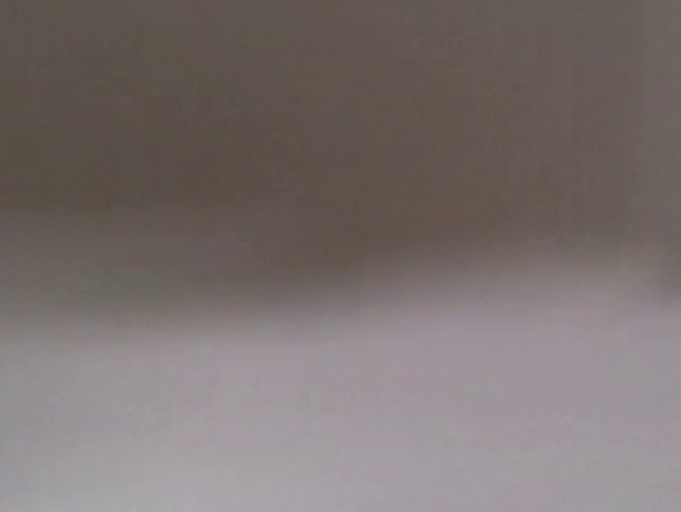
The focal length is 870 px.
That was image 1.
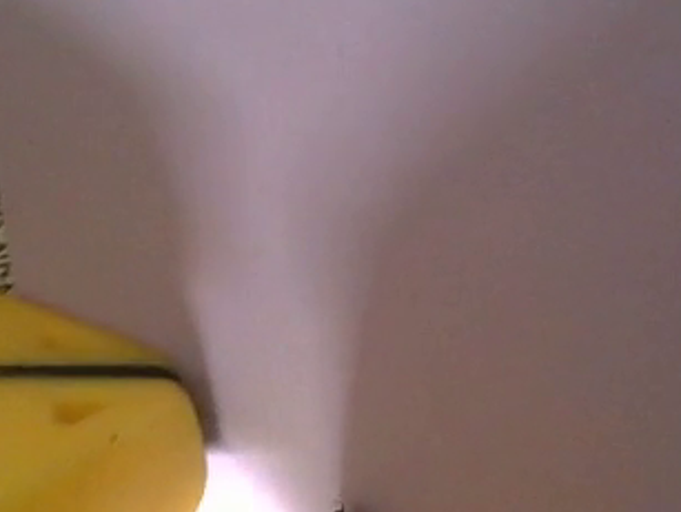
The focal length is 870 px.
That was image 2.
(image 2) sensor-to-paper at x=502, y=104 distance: 2.8 inches.
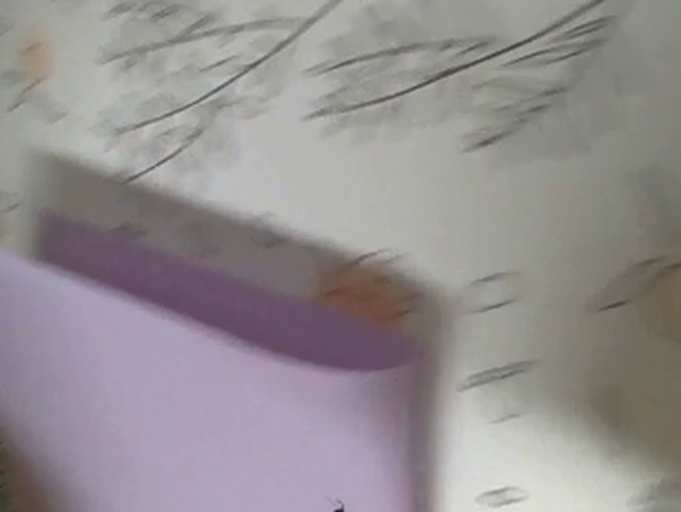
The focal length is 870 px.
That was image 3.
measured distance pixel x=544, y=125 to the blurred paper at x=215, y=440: 3.1 inches.
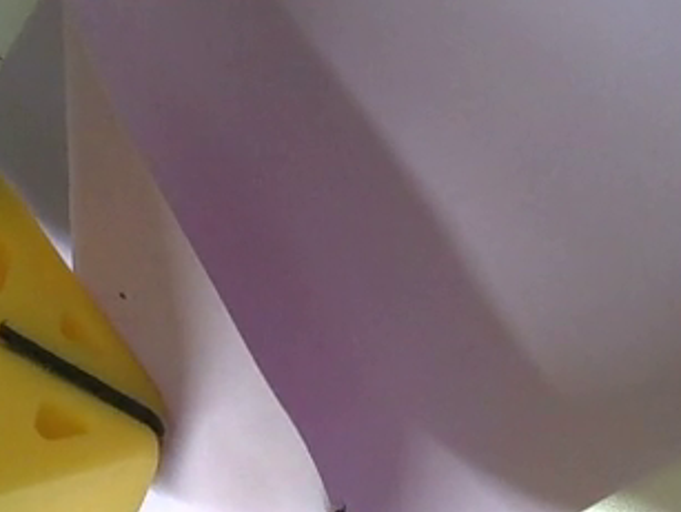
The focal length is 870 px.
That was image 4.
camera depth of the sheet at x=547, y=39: 3.6 inches.
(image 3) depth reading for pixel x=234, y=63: 5.4 inches.
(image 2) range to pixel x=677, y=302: 2.8 inches.
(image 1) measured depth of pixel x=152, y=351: 4.1 inches.
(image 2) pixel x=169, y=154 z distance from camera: 3.5 inches.
